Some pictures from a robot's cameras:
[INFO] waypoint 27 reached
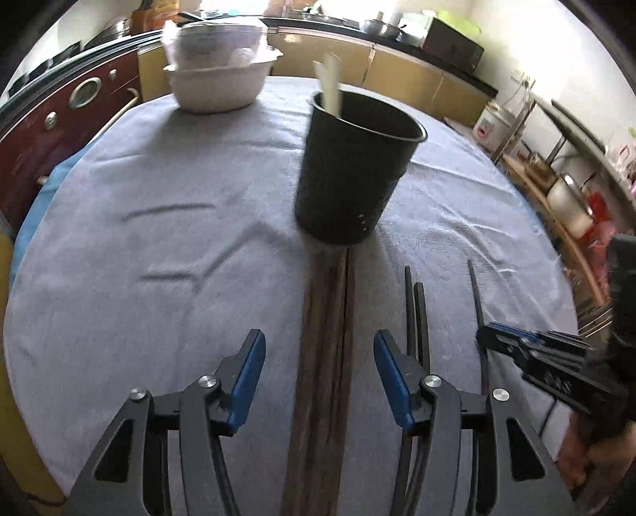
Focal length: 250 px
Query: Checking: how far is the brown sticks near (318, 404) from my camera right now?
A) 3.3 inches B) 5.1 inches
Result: B)
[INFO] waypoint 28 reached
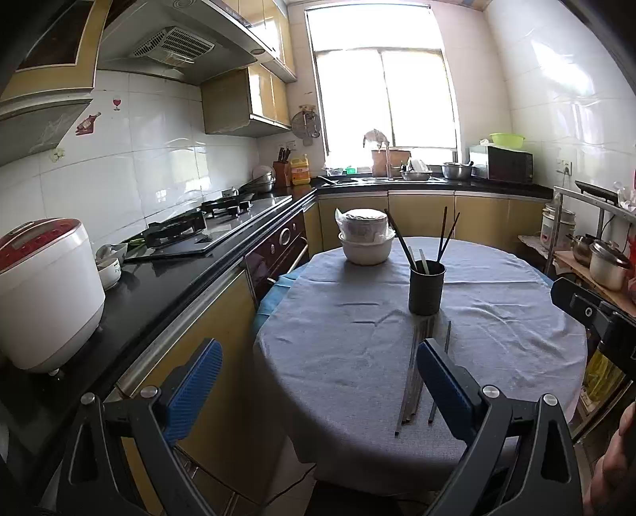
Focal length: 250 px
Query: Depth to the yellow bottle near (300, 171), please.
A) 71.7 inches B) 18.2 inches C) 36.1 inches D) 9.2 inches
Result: A)
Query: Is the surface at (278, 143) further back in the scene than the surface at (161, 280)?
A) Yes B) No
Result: A)
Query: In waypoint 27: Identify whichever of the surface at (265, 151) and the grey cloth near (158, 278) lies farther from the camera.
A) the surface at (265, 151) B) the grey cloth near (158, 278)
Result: A)
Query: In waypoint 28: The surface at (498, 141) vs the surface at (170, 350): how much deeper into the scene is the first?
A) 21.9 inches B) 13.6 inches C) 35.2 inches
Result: C)
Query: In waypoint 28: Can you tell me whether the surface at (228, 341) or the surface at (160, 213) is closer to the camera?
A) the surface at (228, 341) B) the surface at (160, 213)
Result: A)
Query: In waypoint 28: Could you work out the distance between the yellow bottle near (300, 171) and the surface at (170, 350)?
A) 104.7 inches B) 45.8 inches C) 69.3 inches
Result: C)
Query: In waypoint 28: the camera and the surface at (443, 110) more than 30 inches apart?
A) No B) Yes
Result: B)
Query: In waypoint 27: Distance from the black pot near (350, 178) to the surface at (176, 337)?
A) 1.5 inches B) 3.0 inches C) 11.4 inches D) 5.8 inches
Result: D)
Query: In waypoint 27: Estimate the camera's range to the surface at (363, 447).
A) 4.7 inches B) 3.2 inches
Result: A)
